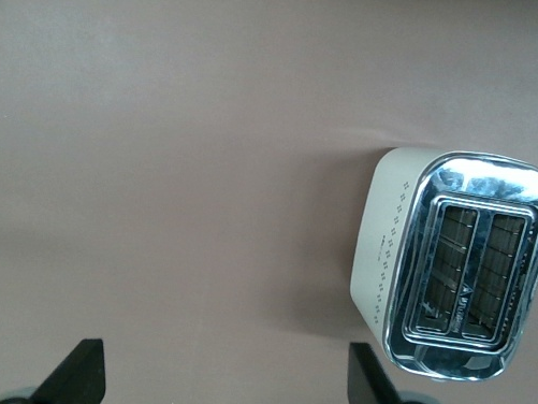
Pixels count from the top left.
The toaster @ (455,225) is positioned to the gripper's right.
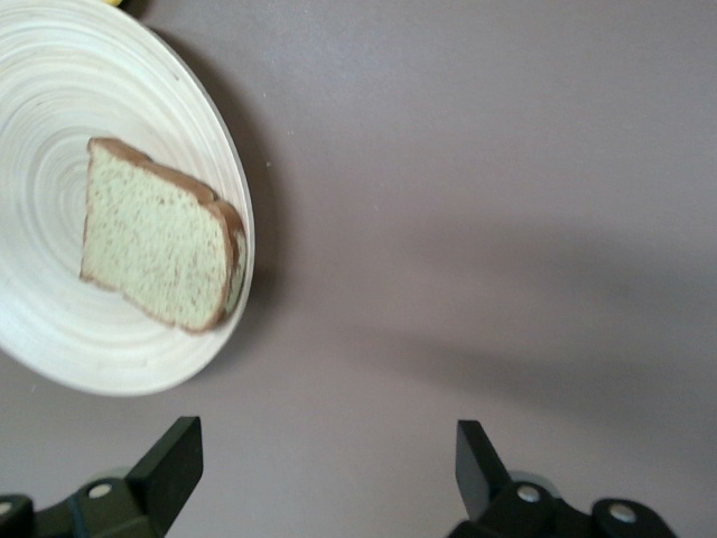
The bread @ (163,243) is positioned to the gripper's left.
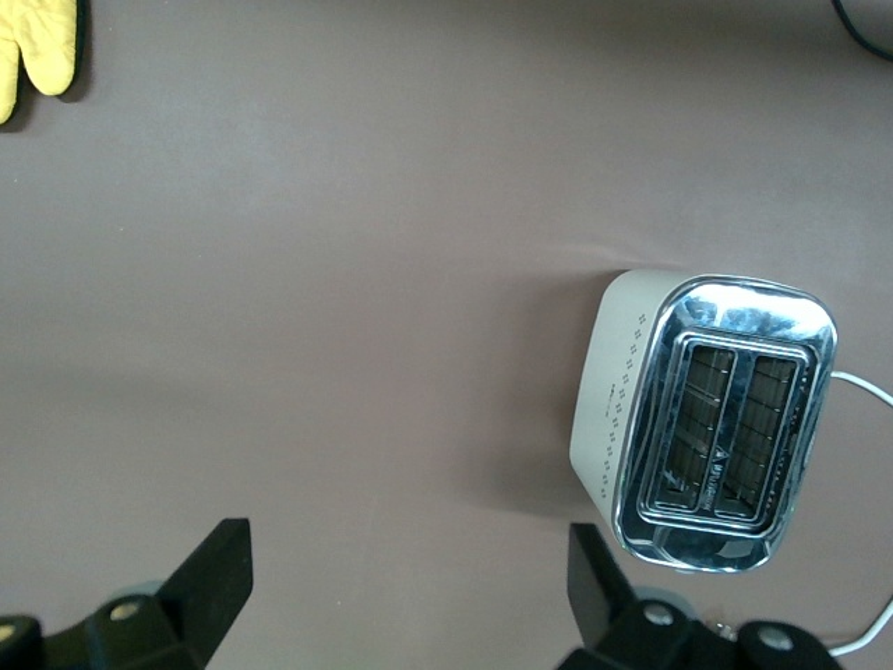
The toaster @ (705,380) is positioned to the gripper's right.
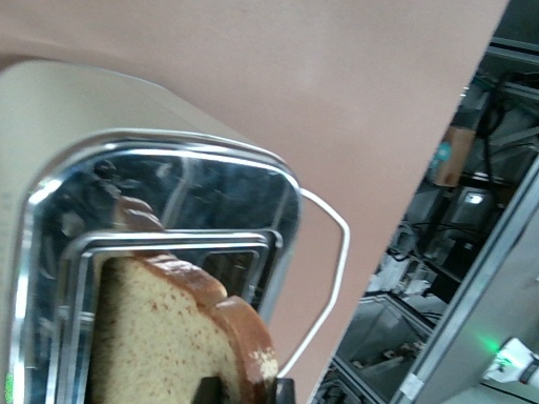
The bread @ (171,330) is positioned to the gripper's left.
